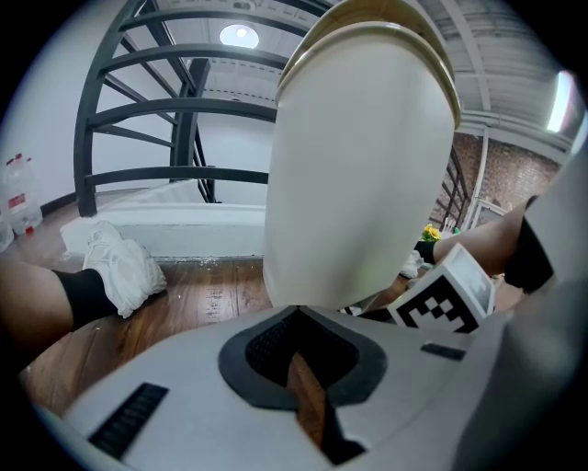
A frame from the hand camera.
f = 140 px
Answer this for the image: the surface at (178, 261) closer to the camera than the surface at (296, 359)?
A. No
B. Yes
A
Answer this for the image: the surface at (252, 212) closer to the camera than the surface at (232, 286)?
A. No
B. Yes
A
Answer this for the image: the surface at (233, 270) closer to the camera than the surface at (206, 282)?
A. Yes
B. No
B
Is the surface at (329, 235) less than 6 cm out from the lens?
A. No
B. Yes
A
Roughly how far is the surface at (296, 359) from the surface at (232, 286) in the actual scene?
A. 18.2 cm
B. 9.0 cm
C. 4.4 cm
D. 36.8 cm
A
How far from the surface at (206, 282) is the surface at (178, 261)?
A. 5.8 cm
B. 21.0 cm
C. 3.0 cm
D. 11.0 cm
D
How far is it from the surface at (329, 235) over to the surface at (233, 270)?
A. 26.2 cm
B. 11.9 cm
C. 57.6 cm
A
